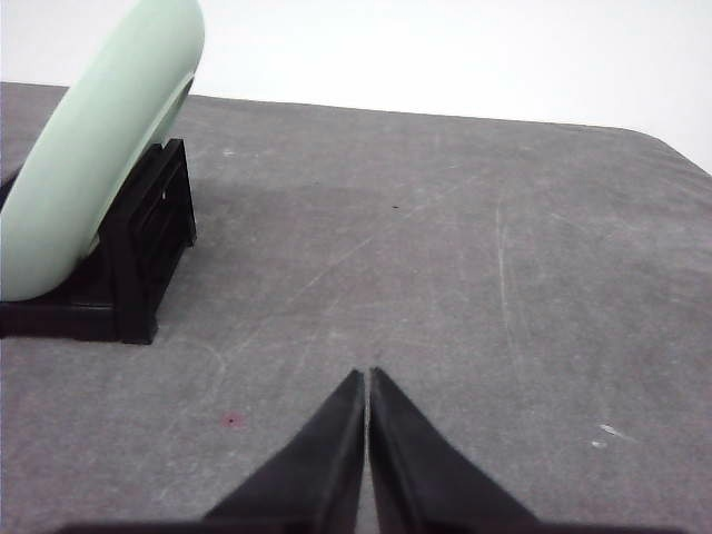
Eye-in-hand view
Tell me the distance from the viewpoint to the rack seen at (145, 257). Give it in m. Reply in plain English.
The rack seen at (145, 257) appears at a camera distance of 0.279 m.
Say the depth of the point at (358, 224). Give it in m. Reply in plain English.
The depth of the point at (358, 224) is 0.427 m.
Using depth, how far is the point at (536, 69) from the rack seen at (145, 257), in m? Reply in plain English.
The straight-line distance between the point at (536, 69) and the rack seen at (145, 257) is 0.582 m.
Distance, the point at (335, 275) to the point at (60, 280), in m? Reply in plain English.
The distance separating the point at (335, 275) and the point at (60, 280) is roughly 0.170 m.
